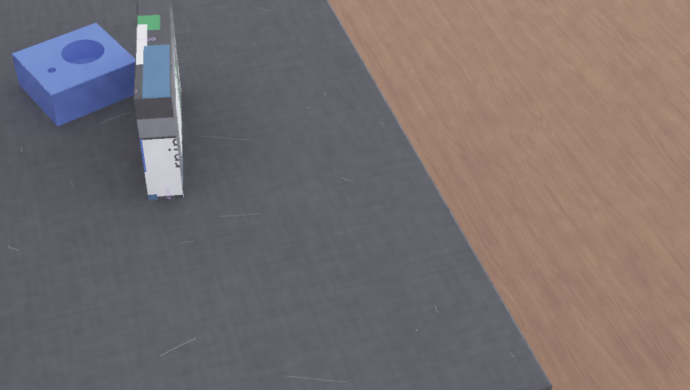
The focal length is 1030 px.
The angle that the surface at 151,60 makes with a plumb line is 90 deg.
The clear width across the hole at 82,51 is 3 cm.
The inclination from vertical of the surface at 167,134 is 0 deg.
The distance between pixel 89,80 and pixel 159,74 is 10 cm.
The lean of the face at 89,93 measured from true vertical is 0 deg.
